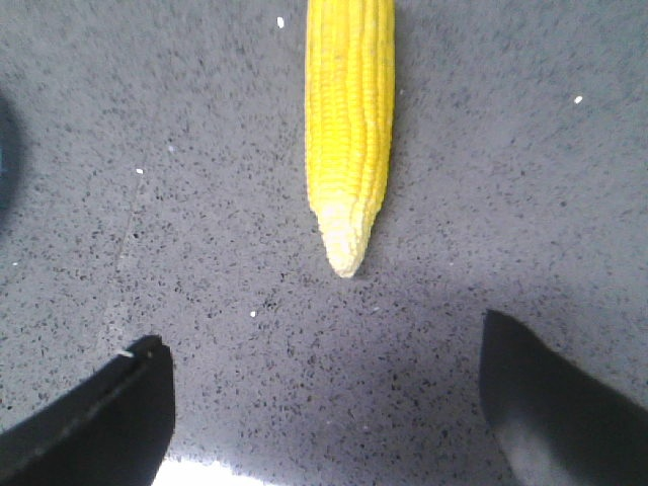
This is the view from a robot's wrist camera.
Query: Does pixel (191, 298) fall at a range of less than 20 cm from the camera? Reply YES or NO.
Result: NO
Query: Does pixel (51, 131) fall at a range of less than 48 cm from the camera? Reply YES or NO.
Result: YES
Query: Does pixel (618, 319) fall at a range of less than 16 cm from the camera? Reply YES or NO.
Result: NO
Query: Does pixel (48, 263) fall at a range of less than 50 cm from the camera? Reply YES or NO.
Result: YES
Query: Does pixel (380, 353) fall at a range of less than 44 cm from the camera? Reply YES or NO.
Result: YES
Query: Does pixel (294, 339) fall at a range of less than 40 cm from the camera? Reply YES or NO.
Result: YES
